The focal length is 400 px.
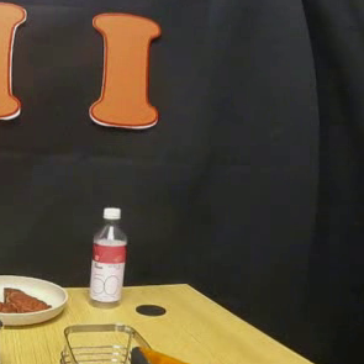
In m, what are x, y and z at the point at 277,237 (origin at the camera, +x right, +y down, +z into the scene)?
(0.249, 0.150, 0.988)

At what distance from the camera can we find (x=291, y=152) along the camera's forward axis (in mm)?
1003

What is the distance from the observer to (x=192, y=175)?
3.074 feet

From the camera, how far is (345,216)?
0.968 m

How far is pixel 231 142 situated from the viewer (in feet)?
3.191

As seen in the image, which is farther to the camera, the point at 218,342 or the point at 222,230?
the point at 222,230

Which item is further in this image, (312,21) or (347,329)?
(312,21)

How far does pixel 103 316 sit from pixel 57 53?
2.054 feet

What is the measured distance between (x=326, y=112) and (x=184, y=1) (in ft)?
1.567

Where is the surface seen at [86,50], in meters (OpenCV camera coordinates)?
(-0.195, -0.339, 0.843)

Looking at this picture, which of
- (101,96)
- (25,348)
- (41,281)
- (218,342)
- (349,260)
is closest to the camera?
(25,348)

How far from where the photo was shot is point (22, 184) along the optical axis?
78.9cm

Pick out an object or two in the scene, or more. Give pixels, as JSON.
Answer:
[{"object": "clear bottle", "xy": [107, 257]}]

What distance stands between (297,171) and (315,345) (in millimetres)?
510

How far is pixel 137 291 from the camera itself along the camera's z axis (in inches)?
30.57

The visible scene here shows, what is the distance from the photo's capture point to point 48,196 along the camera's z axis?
2.658 feet

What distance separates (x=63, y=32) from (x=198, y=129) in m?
0.394

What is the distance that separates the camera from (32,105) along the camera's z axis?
79.7 centimetres
